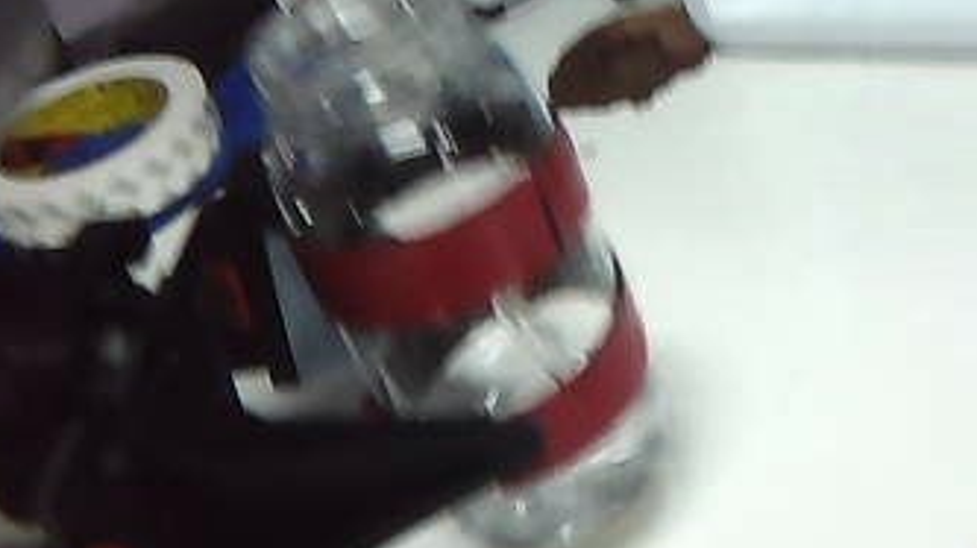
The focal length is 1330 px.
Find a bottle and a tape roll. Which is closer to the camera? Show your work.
Bottle: pixel (421, 168), depth ≈ 26.4 cm
Tape roll: pixel (115, 139), depth ≈ 60.1 cm
Depths: 26.4 < 60.1
Answer: bottle
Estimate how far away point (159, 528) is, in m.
0.251
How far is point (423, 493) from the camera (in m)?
0.270
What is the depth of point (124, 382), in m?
0.270
